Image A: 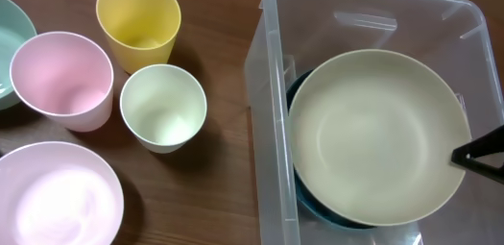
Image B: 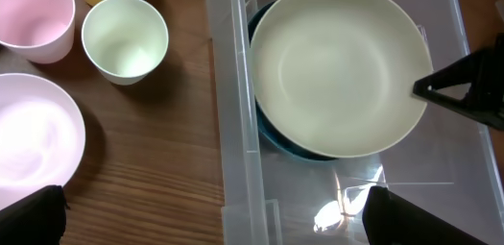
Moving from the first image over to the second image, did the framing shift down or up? down
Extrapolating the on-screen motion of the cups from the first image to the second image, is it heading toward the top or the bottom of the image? the top
